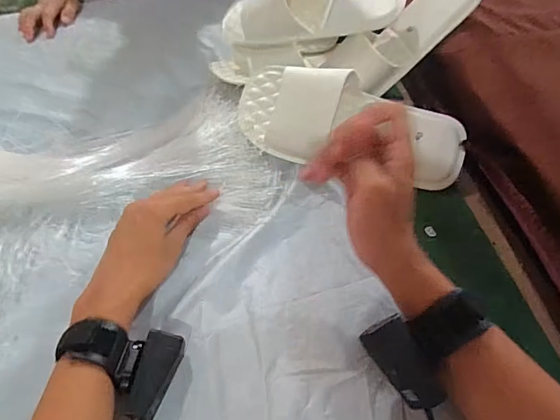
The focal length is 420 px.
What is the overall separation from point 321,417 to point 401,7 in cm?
47.2

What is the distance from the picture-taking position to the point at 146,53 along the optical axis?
73.6 centimetres

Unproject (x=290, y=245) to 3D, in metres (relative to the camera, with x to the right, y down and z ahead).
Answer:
(0.012, 0.039, 0.447)

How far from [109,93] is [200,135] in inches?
8.39

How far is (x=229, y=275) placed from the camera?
429 mm

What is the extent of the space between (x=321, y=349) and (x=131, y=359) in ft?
0.533

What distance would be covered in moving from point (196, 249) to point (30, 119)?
0.375m

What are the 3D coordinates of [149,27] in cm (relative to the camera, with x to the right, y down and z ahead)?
(-23.4, -32.7, 77.7)

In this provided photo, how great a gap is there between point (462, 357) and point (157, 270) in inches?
10.78

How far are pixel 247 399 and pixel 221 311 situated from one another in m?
0.087

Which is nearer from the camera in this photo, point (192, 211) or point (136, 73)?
point (192, 211)

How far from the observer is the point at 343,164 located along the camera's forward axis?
0.349m

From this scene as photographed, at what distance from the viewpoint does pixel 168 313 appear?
0.406 metres

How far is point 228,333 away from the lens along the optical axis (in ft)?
1.277

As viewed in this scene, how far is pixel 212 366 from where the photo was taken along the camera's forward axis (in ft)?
1.213

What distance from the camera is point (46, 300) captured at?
43.0 cm

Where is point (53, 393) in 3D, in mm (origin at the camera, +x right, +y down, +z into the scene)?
(-165, 133, 305)

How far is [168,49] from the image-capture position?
0.737 m

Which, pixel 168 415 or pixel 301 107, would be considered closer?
pixel 168 415

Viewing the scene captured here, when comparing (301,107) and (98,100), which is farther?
(98,100)

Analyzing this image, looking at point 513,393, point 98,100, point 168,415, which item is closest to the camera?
point 513,393

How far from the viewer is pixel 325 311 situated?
396mm

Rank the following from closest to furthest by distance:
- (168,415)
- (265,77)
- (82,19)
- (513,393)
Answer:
(513,393), (168,415), (265,77), (82,19)
